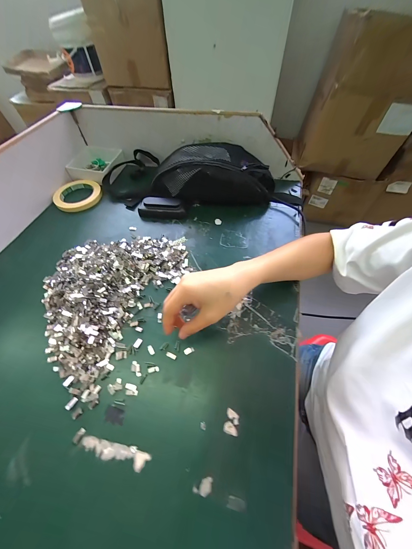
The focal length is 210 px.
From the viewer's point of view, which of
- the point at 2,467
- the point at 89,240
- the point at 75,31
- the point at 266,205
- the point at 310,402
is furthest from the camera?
the point at 75,31

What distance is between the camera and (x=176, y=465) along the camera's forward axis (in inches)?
9.52

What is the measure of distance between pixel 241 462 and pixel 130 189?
1.836ft

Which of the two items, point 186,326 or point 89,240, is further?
point 89,240

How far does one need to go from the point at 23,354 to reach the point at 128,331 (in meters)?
0.156

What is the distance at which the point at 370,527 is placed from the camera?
174 millimetres

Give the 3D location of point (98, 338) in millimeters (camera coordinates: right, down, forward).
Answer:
(-158, 94, 316)

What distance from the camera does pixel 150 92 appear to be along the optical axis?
116.9 cm

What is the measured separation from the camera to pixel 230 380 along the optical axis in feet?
0.951

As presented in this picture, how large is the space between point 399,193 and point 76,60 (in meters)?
1.950

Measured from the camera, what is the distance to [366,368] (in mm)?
249

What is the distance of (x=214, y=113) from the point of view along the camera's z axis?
1.516 ft

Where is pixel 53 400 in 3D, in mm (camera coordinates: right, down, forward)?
(-199, 165, 281)

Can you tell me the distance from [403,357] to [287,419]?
14.3 centimetres

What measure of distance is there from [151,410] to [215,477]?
3.96 inches

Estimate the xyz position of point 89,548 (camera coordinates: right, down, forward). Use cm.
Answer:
(-11.2, 26.4, 20.7)

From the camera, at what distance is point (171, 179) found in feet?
1.547

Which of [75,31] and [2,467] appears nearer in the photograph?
[2,467]

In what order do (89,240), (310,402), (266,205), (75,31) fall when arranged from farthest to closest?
1. (75,31)
2. (266,205)
3. (89,240)
4. (310,402)

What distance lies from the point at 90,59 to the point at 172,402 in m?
1.721

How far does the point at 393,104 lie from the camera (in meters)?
0.886

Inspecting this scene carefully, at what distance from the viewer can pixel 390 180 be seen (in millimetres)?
1171
